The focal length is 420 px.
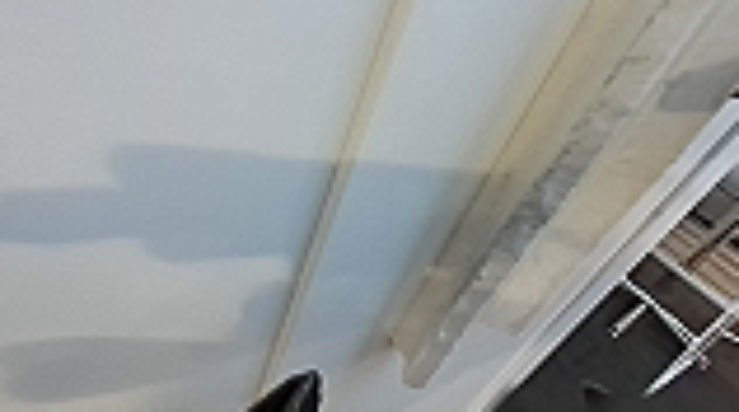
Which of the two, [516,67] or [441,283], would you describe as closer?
[516,67]

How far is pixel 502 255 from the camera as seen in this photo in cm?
16.3

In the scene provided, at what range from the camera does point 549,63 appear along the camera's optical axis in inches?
5.59

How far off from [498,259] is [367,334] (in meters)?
0.10

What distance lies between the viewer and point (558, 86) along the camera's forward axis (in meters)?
0.14

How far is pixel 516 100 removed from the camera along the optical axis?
0.15 m

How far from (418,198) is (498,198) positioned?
0.03m

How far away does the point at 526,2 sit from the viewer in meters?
0.12

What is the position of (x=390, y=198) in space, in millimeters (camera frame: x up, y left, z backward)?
(3, -8, -153)

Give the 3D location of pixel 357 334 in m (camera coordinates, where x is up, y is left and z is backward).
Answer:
(-0.068, 0.006, -0.221)

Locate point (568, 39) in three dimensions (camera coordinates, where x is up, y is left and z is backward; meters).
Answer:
(0.054, -0.064, -0.136)

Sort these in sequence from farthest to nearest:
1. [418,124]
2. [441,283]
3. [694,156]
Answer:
[694,156]
[441,283]
[418,124]

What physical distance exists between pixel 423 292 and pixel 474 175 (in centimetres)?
6.8

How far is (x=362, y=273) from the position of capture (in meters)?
0.18

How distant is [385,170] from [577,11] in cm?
7.8

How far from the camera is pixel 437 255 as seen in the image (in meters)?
0.20

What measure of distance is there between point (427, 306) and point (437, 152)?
87 millimetres

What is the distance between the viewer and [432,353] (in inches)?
8.01

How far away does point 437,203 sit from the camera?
0.17 m

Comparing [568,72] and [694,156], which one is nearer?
[568,72]

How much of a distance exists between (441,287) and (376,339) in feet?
0.21

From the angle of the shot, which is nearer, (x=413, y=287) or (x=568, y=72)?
(x=568, y=72)

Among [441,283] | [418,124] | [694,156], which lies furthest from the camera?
[694,156]
